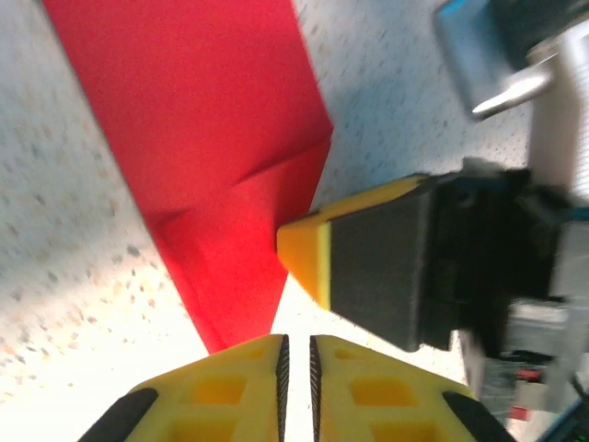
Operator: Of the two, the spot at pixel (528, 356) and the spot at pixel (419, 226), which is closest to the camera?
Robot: The spot at pixel (528, 356) is the nearer one.
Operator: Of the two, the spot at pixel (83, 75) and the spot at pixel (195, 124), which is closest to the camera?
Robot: The spot at pixel (83, 75) is the nearer one.
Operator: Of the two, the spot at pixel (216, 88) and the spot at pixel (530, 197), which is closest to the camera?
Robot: The spot at pixel (530, 197) is the nearer one.
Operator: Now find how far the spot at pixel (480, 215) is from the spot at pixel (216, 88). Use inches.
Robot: Roughly 4.3 inches.
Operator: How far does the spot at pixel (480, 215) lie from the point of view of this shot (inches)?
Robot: Depth: 4.6 inches.
